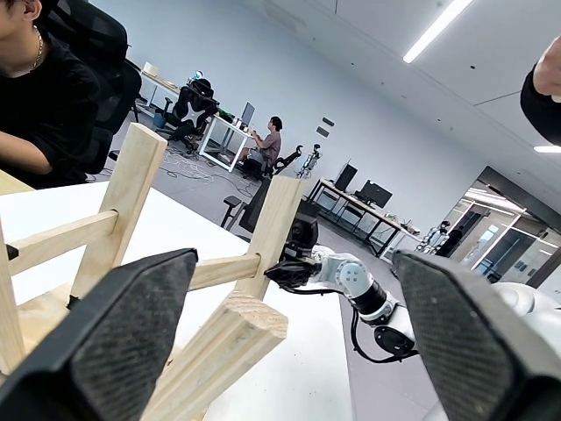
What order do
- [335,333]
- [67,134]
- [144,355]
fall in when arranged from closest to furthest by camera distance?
[144,355] < [335,333] < [67,134]

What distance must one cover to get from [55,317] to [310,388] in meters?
0.382

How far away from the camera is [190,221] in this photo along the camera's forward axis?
75.5cm

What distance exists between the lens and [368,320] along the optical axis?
44.0cm

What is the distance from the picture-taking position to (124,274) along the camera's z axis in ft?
0.218

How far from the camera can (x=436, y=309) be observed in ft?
0.229

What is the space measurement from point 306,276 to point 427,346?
341mm

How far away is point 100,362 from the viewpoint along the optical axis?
5.3 centimetres

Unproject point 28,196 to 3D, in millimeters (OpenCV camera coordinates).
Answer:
(-494, -67, 498)

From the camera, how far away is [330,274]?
436mm

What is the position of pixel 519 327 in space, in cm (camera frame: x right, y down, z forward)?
(4.5, 1.9, 5.2)

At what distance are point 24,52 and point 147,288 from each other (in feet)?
3.522

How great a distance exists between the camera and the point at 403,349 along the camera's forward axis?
420 millimetres

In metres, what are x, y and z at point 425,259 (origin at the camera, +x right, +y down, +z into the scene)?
(0.041, 0.008, 0.081)

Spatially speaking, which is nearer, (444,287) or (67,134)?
(444,287)

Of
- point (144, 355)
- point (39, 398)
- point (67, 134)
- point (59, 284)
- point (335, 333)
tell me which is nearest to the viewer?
point (39, 398)

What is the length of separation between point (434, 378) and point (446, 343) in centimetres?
1.3

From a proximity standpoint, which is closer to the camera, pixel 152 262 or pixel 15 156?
pixel 152 262

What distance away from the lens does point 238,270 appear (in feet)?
1.143

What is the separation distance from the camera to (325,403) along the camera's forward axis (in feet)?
1.432

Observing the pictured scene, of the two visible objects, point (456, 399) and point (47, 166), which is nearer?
point (456, 399)

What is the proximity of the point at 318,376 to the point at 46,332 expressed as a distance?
1.334ft

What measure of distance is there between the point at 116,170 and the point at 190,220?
0.487m
